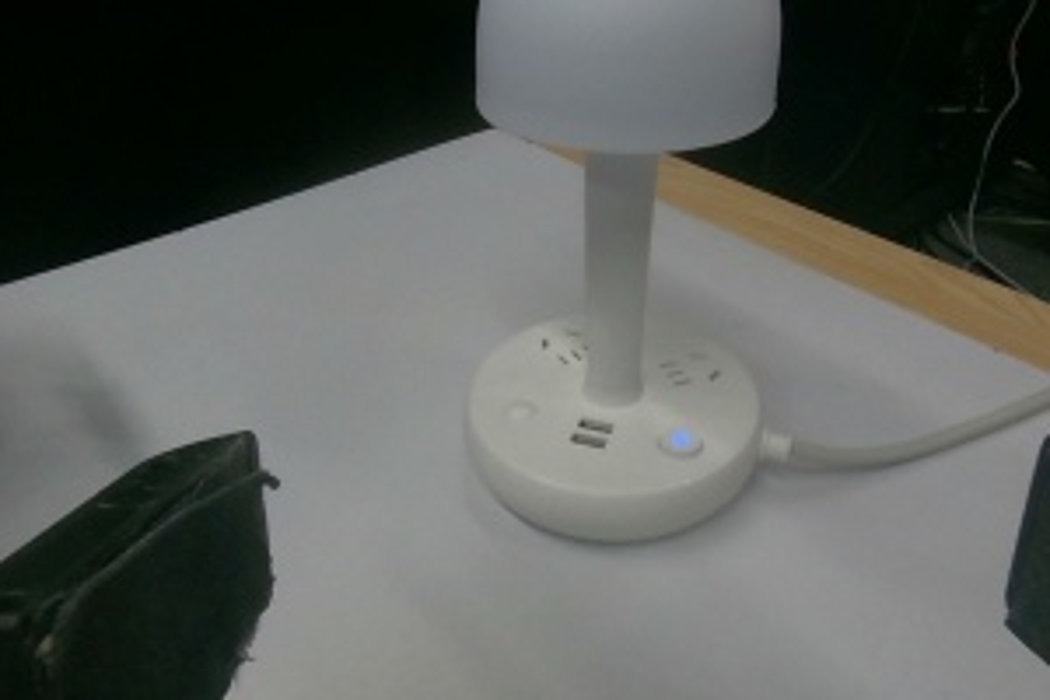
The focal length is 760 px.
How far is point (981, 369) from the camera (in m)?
0.354
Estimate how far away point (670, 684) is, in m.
0.238
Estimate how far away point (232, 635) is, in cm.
7.8
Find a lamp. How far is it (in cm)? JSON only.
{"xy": [614, 404], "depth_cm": 29.2}
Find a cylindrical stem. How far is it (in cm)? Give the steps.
Pixel: (617, 173)
Edge pixels: (589, 280), (645, 280)
Size in the image = 645 - 589 = 56 px
True size ≈ 1.9 cm
Depth = focal length * true size / size in the image = 760 * 1.9 / 56 = 25.8 cm
